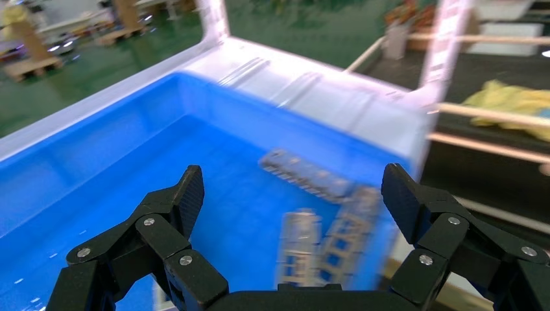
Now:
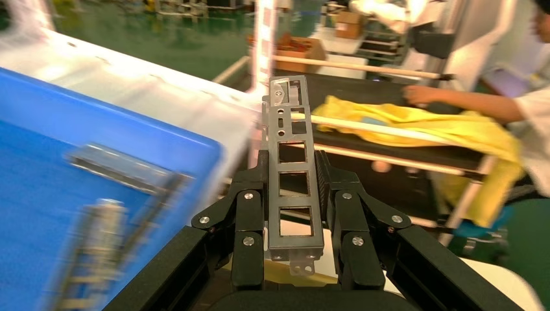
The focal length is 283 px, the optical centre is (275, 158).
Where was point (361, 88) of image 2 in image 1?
[534, 68]
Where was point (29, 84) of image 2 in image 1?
[234, 96]
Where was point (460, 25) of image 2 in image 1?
out of view
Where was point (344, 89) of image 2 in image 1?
[509, 71]
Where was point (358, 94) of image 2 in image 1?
[531, 77]
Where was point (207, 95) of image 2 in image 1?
[366, 94]
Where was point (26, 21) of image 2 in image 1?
[210, 29]
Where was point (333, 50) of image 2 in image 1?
[487, 18]
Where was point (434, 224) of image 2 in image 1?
out of view
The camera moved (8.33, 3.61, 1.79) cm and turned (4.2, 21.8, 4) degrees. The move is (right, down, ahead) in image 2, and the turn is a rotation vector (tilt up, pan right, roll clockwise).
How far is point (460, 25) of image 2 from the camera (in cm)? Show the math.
Match in image 1: out of view, so can't triangulate
Depth ≈ 171.6 cm
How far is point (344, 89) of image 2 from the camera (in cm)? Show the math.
Match in image 1: (509, 71)
Lens distortion: small
With the camera's turn undone = (509, 71) rotated by (-4.2, -21.8, -4) degrees = (359, 98)
Shift in x = 359 − 344 = 15 px
Pixels from centre = 359 − 275 = 84 px
Depth = (focal length × move right − pixels from centre × move ahead) ÷ shift = (283 × 8.33 − 84 × 1.79) ÷ 15 = (2357.39 − 150.36) ÷ 15 = 2207.03 ÷ 15 = 147.1 cm
